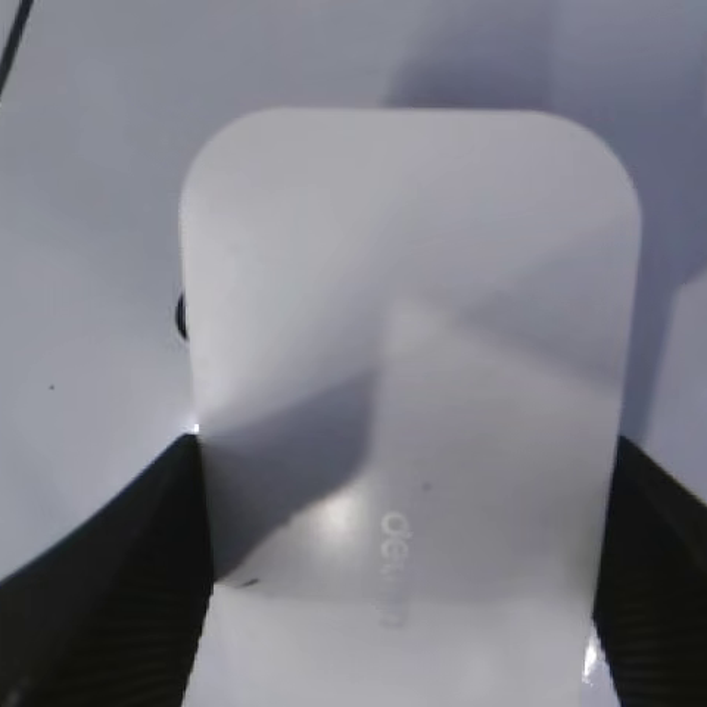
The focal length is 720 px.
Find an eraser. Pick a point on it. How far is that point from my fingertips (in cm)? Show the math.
Where the fingertips would meet: at (398, 478), depth: about 12.1 cm
Eraser: at (411, 293), depth: about 9.7 cm
Forward = object depth - fingertip depth = 9.7 - 12.1 = -2.4 cm
Right of the fingertips: about 0.2 cm
Down from the fingertips: about -3.0 cm
Total distance = sqrt(forward^2 + right^2 + down^2) = sqrt((-2.4)^2 + 0.2^2 + (-3.0)^2) = 3.8 cm
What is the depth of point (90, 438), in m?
0.196
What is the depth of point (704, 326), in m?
0.167
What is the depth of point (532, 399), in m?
0.100
